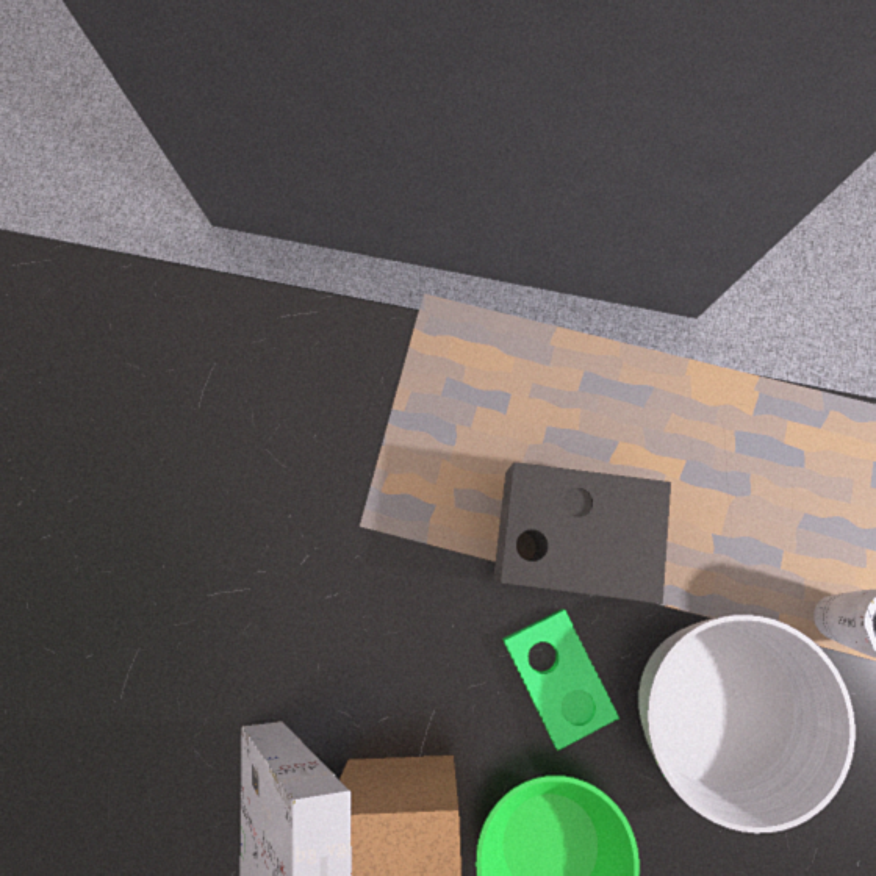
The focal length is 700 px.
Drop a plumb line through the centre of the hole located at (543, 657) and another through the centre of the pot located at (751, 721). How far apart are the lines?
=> ~138 mm.
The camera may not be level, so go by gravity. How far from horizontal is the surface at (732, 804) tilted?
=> ~80°.
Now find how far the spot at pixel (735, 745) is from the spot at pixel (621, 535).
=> ~191 mm.
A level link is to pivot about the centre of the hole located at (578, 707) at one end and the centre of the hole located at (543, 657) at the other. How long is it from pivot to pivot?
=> ~44 mm.
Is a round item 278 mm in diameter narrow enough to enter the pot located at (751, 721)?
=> No.
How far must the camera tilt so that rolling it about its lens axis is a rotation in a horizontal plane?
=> ~10°.
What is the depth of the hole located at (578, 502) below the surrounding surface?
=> ~4 mm.
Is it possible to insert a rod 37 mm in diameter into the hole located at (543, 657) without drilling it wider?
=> No.
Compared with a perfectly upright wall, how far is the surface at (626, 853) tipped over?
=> ~28°.
